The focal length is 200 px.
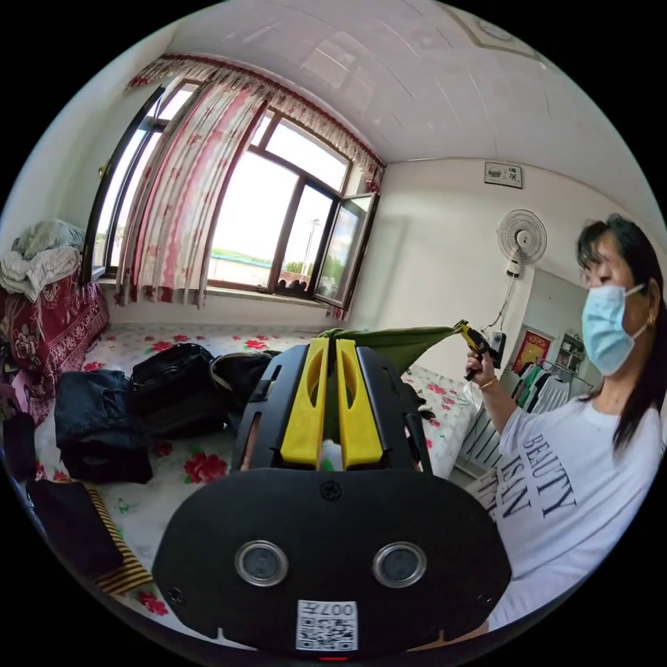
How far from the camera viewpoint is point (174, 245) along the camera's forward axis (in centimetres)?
112.8

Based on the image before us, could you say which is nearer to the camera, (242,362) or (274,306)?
(242,362)

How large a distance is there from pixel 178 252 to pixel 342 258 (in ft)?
5.693

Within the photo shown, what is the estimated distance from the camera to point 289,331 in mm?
2053

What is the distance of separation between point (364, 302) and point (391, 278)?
43.8 cm

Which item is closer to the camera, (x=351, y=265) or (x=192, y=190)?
(x=192, y=190)

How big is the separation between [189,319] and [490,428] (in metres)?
3.080

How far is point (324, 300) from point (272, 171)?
157.4cm

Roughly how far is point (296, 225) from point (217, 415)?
6.686 feet

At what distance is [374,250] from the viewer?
7.067 ft

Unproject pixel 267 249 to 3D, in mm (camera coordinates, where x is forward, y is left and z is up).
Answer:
(1850, 713, 944)

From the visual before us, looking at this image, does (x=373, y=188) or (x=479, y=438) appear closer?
(x=479, y=438)

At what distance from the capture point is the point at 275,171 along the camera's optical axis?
151.8 cm

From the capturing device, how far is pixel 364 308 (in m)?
2.343

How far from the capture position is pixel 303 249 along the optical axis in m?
2.128

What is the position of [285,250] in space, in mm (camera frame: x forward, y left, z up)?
(1947, 541, 959)

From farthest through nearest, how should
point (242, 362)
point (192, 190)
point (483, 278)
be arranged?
point (483, 278) → point (192, 190) → point (242, 362)

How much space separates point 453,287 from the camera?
1678 mm

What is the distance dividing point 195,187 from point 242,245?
0.734m

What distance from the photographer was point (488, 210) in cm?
131.5

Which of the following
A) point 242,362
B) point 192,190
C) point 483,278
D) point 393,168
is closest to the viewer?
point 242,362

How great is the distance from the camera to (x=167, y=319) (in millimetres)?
1294

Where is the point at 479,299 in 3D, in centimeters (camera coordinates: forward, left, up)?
(153.0, -135.6, 37.9)
